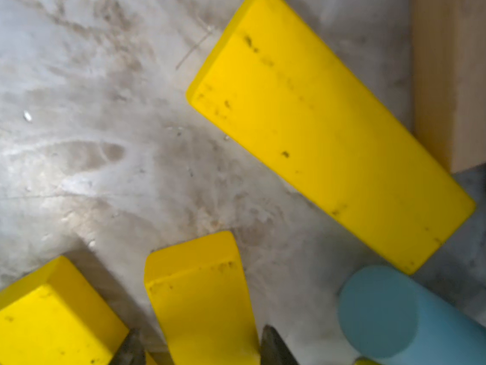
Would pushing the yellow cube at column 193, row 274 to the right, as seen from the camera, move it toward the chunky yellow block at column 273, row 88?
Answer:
yes
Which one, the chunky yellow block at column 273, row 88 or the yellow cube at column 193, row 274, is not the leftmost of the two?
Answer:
the chunky yellow block
